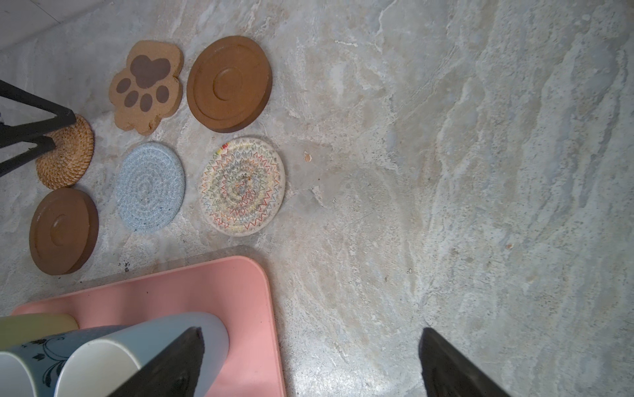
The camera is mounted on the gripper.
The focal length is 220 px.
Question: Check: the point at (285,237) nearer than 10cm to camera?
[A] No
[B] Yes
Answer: [A] No

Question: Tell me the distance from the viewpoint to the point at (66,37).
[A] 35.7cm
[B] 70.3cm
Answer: [A] 35.7cm

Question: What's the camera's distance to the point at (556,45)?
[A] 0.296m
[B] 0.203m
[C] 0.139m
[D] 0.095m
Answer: [B] 0.203m

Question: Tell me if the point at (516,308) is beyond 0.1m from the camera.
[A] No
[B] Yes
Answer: [B] Yes

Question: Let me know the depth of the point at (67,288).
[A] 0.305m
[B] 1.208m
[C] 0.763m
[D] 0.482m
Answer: [A] 0.305m

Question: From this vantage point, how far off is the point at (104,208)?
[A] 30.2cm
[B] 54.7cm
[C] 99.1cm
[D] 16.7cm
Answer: [A] 30.2cm

